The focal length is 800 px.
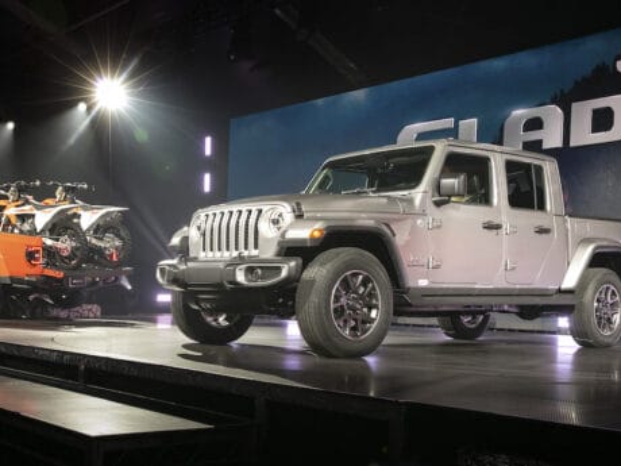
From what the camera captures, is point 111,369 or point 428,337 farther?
point 428,337

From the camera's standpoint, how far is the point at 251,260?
16.0 ft

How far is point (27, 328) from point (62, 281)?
2229mm

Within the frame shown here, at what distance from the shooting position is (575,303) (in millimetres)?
6418

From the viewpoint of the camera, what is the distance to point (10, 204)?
10.7 metres

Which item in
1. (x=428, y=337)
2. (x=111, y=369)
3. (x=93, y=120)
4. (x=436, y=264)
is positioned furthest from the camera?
(x=93, y=120)

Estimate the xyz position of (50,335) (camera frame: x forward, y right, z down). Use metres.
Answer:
(6.54, -2.15, 0.85)

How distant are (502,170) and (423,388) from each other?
2857 mm

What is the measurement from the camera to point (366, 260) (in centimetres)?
493

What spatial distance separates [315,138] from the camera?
13.0 m

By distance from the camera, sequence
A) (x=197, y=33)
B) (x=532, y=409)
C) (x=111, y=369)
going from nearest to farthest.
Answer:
(x=532, y=409) < (x=111, y=369) < (x=197, y=33)

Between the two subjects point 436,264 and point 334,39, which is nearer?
point 436,264

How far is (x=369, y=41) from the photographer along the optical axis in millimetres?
12155

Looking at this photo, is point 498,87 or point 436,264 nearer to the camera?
point 436,264

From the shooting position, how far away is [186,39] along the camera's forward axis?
12355 mm

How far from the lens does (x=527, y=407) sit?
2964 millimetres

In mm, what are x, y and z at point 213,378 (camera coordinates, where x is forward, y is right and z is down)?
(3850, -465, 703)

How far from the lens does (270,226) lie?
4935mm

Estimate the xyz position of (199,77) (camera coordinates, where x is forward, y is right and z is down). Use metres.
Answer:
(14.20, -1.98, -2.76)

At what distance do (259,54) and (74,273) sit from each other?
15.7 feet

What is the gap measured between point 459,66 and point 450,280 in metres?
6.44

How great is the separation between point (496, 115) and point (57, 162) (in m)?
8.11

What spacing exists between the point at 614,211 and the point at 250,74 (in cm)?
654
